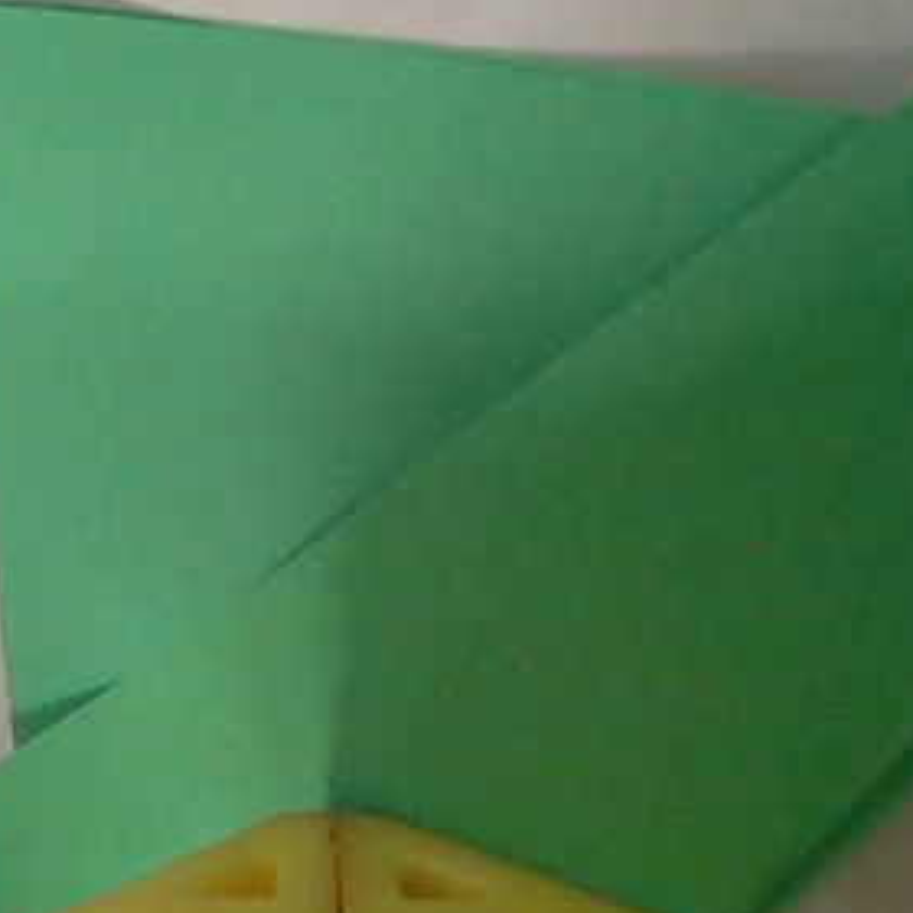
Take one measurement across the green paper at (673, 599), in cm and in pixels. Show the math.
Actual size ≈ 2.8 cm
Edge pixels: (520, 393), (848, 835)
Size in pixels = √((848 − 520)² + (835 − 393)²) = 550 px
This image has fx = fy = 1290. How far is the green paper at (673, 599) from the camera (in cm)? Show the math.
Distance = focal length × actual size ÷ size in pixels = 1290 × 2.8 ÷ 550 = 6.6 cm
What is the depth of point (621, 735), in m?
0.072
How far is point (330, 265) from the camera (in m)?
0.076
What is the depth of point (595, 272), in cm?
6.5
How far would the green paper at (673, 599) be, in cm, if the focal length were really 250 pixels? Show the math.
Distance = focal length × actual size ÷ size in pixels = 250 × 2.8 ÷ 550 = 1.3 cm
